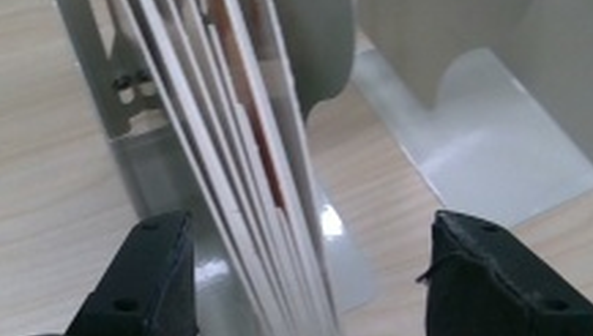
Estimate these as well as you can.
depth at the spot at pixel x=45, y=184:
304 millimeters
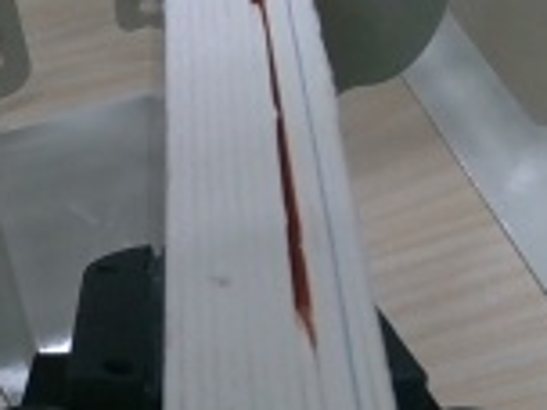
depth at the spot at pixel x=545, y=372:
210 millimeters
